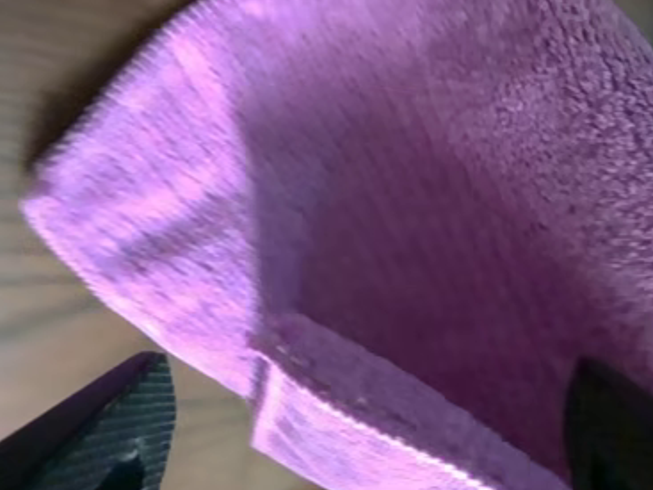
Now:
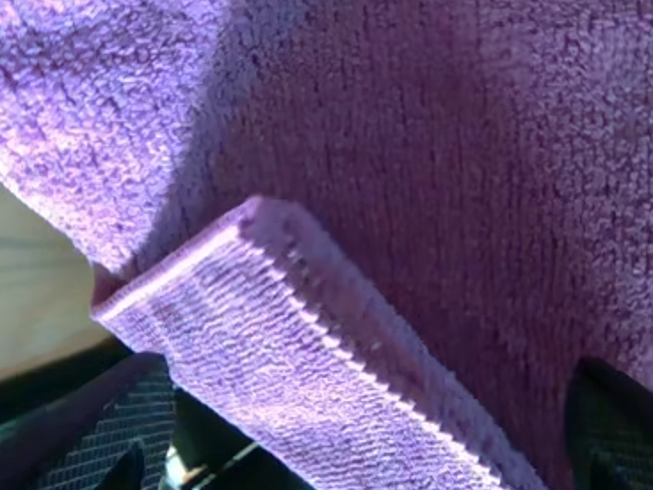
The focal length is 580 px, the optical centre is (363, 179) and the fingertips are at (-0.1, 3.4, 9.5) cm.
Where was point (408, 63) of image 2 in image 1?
[409, 172]
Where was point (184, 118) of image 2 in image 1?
[257, 263]
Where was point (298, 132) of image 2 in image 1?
[353, 252]
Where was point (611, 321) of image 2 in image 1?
[620, 317]
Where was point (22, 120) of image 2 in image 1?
[154, 293]
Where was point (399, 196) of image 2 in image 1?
[442, 276]
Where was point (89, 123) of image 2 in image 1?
[195, 284]
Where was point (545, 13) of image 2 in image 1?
[476, 97]
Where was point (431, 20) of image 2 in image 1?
[411, 135]
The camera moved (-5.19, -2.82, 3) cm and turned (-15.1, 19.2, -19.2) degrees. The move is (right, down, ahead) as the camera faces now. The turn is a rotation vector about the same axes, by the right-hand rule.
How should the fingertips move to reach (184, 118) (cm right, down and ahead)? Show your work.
Same point in image 1: (257, 263)
Lens distortion: small
Corrected for the turn = (257, 263) rotated by (15.1, -19.2, 19.2) degrees = (37, 30)
Parallax in x = 37 - 184 = -147 px
Pixels from centre = 37 - 363 = -326 px
Depth = (focal length × move right - pixels from centre × move ahead) / parallax = (580 × (-5.19) - (-326) × 3) / (-147) = (-3010.2 - (-978)) / (-147) = -2032.2 / (-147) = 13.8 cm
Right of the camera = (x - centre x) × depth / focal length = (184 - 363) × 13.8 / 580 = -4.3 cm
Down from the camera = (y - centre y) × depth / focal length = (118 - 179) × 13.8 / 580 = -1.5 cm
Offset = (right, down, depth) - fingertips = (-4.3, -1.5, 13.8) - (-0.1, 3.4, 9.5) = (-4.2, -4.9, 4.3) cm
Would the fingertips close on that exact spot? no
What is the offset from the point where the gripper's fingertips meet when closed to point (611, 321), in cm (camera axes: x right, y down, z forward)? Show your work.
Same point in image 1: (620, 317)
Lens distortion: small
Corrected for the turn = (620, 317) rotated by (15.1, -19.2, 19.2) degrees = (380, 196)
Parallax in x = 380 - 611 = -231 px
Pixels from centre = 380 - 363 = 17 px
Depth = (focal length × move right - pixels from centre × move ahead) / parallax = (580 × (-5.19) - 17 × 3) / (-231) = (-3010.2 - 51) / (-231) = -3061.2 / (-231) = 13.3 cm
Right of the camera = (x - centre x) × depth / focal length = (611 - 363) × 13.3 / 580 = 5.7 cm
Down from the camera = (y - centre y) × depth / focal length = (321 - 179) × 13.3 / 580 = 3.3 cm
Offset = (right, down, depth) - fingertips = (5.7, 3.3, 13.3) - (-0.1, 3.4, 9.5) = (5.8, -0.1, 3.8) cm
Would the fingertips close on that exact spot? no
